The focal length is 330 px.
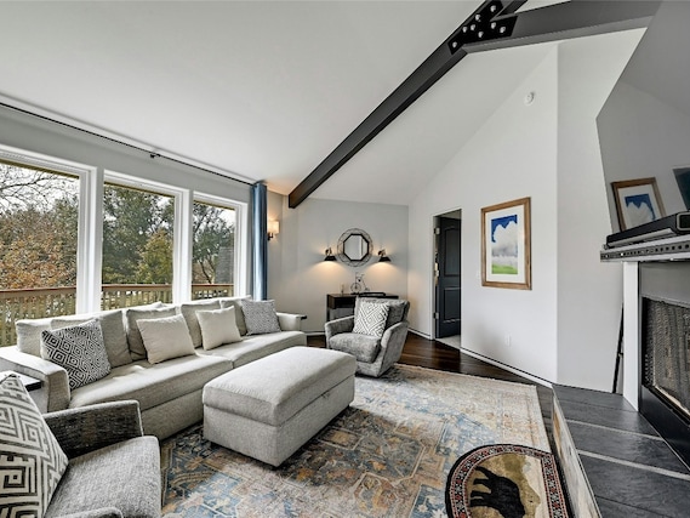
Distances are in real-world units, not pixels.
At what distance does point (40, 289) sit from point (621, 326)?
5000 millimetres

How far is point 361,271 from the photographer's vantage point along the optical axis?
19.0 ft

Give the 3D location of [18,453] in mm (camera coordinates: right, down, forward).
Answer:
(-1005, 598, 980)

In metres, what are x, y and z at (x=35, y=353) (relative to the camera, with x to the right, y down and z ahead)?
(-2.11, 0.65, 2.17)

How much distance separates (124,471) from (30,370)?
123 centimetres

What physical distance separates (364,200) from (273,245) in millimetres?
1798

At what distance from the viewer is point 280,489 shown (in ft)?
5.65

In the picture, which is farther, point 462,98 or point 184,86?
point 462,98

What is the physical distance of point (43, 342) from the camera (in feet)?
6.70

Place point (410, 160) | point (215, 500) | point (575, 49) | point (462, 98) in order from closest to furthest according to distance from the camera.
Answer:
point (215, 500), point (575, 49), point (462, 98), point (410, 160)

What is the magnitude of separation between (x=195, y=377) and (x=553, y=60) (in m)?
4.31

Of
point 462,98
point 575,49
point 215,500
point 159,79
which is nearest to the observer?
point 215,500

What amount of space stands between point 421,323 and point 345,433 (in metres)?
3.51

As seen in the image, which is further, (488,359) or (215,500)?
(488,359)

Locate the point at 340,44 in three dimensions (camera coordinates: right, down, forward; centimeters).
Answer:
(-4, -179, 271)

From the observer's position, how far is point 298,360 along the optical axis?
7.88 ft

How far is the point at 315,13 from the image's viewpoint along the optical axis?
2387mm

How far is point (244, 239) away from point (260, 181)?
87cm

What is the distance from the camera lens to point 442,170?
5.00 meters

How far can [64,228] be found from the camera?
2824mm

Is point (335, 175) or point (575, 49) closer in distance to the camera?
point (575, 49)

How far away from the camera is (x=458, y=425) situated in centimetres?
245

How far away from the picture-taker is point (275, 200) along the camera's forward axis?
204 inches
